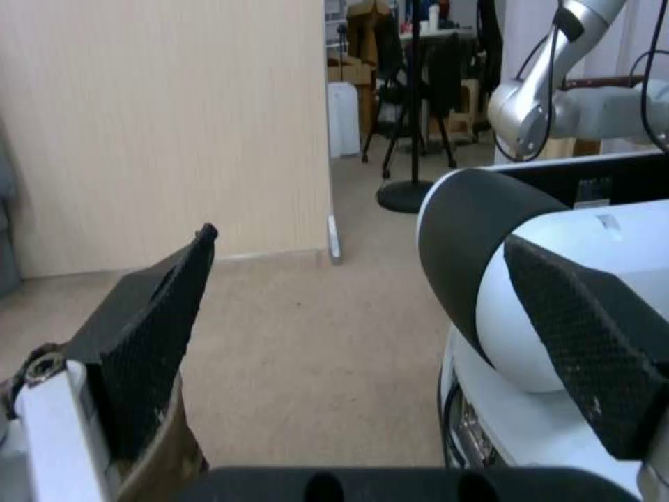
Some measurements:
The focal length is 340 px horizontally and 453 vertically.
Prompt: point (433, 167) or point (373, 141) nearer to camera
Response: point (433, 167)

Prompt: I need to know which is nearer the camera, point (589, 295) or point (89, 90).
Response: point (589, 295)

Prompt: I need to know which is nearer the camera, point (407, 201) or point (424, 373).
Response: point (424, 373)

Prompt: how far away is point (373, 141) from point (433, 167)
Response: 89.3 cm

